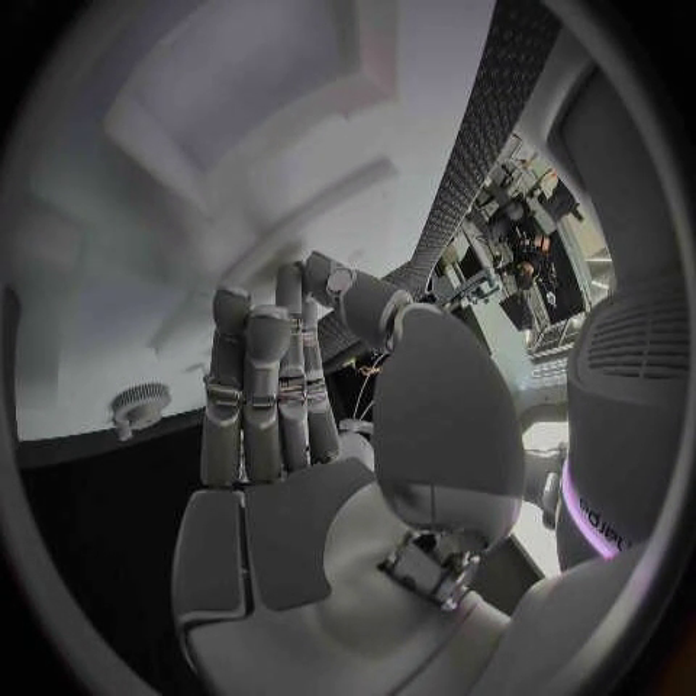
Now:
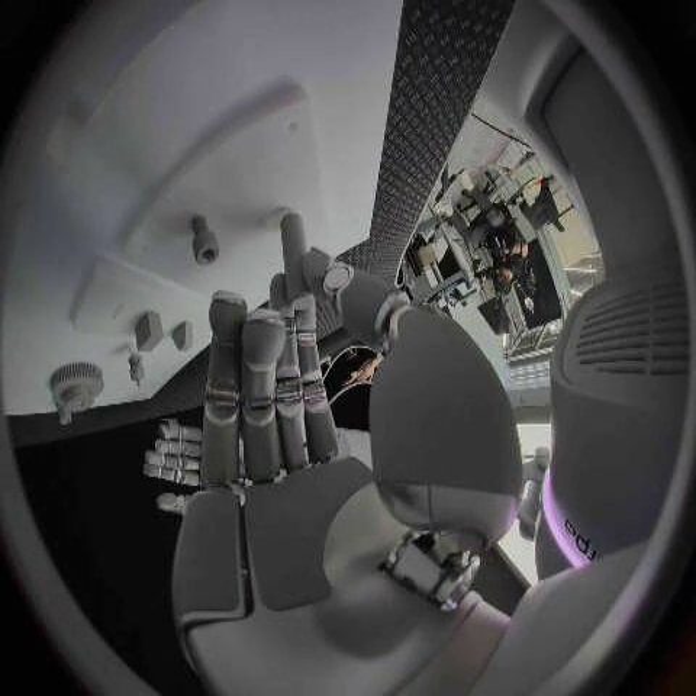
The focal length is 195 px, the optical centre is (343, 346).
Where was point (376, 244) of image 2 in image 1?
[415, 261]
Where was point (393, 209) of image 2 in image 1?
[434, 233]
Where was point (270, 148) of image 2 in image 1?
[362, 204]
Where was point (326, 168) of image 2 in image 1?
[394, 213]
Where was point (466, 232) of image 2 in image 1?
[485, 228]
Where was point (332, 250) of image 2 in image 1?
[382, 271]
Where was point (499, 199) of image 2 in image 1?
[517, 192]
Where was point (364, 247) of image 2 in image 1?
[406, 264]
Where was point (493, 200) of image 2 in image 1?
[511, 194]
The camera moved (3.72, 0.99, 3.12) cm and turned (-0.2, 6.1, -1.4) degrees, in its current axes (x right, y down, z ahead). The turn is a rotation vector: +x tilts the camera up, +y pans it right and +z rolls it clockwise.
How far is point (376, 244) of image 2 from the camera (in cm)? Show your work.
In image 1: (415, 261)
Lens distortion: too large to triangulate
Estimated depth: about 24.9 cm
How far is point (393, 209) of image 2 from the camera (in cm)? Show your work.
In image 1: (434, 233)
Lens distortion: too large to triangulate
Estimated depth: about 19.2 cm
